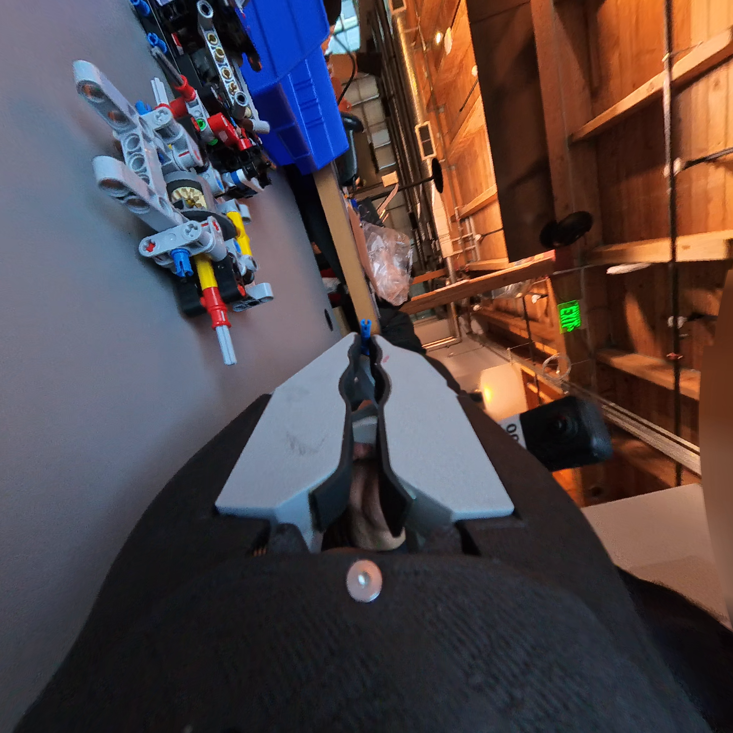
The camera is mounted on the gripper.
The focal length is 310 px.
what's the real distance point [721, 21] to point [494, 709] That's roughly 382.4 cm.
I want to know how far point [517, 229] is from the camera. The depth is 383.9 cm.
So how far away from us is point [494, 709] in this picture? The camera is 3.8 cm from point [494, 709].
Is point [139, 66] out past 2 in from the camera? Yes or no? yes
